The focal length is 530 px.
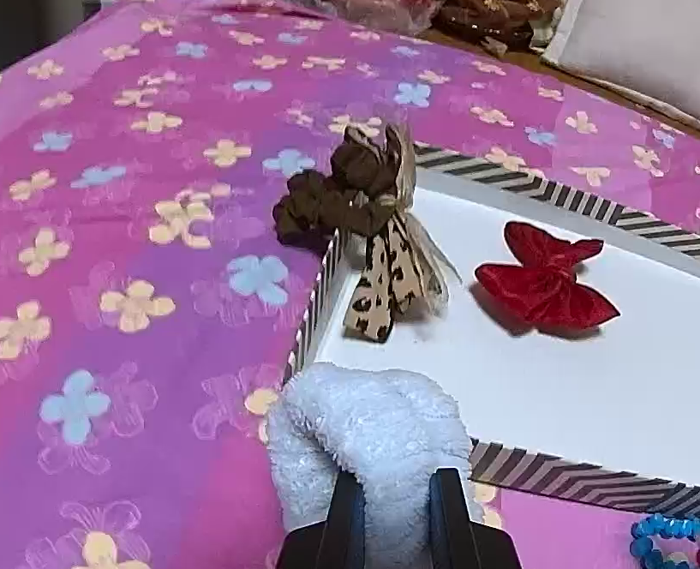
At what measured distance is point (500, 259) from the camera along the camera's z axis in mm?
341

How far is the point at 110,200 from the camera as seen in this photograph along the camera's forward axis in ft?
1.144

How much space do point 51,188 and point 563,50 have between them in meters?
0.817

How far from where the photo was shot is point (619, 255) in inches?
14.32

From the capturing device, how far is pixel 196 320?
0.917ft

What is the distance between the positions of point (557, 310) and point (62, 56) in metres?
0.597

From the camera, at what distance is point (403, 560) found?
10.5cm

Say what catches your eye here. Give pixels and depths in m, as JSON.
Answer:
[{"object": "leopard-print bow", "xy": [392, 280], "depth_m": 0.270}, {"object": "red bow", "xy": [542, 284], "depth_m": 0.302}, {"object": "fluffy white scrunchie", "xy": [367, 426], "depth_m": 0.115}]

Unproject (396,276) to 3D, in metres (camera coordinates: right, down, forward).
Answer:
(0.024, -0.004, 0.272)

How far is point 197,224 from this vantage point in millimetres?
337

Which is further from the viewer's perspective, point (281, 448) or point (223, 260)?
point (223, 260)

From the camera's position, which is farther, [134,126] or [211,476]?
[134,126]

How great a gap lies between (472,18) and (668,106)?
0.374 m

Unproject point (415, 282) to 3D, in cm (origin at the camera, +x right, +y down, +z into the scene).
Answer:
(3.4, -0.1, 26.9)

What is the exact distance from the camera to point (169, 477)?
213 millimetres

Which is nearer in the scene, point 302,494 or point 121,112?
point 302,494

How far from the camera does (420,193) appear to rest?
1.251ft

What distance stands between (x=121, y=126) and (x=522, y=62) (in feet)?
2.184
